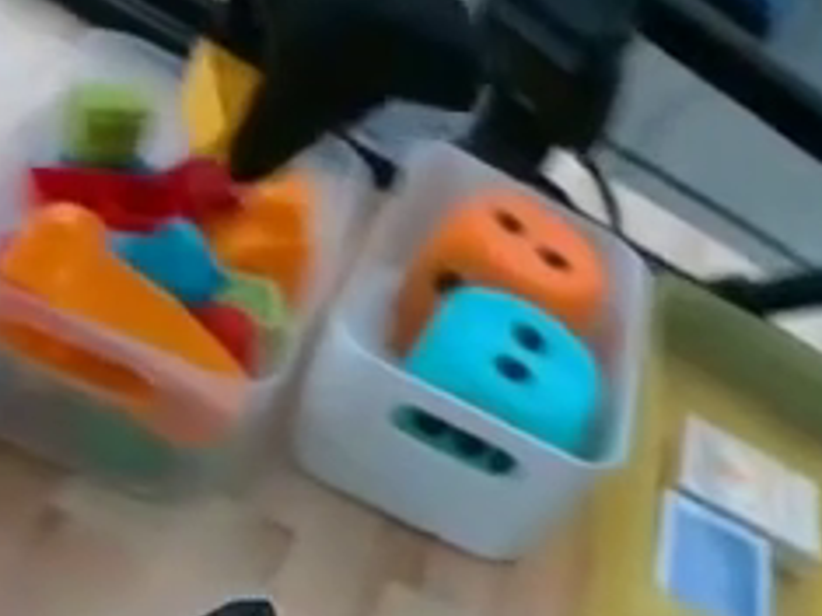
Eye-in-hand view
- If you scatter-plot the objects' pixel coordinates on matplotlib's default y-up axes without inverting them, which of the yellow block seen at (222, 78) or the small blue block seen at (501, 358) is plotted higher?
a: the small blue block
b: the yellow block
- a
- If pixel rows were numbered from the bottom of the photo upward, which of the yellow block seen at (222, 78) or the small blue block seen at (501, 358) would sit on a lower-numbered row?
a: the yellow block
b: the small blue block
- b
- Suppose the photo fades out column by column, beginning on the right. Is the yellow block seen at (222, 78) gone before the middle of the picture?
a: yes
b: no
- b
- If the small blue block seen at (501, 358) were knocked directly away from the yellow block seen at (222, 78), would it slide toward the left or right edge of the picture?
a: left
b: right
- b
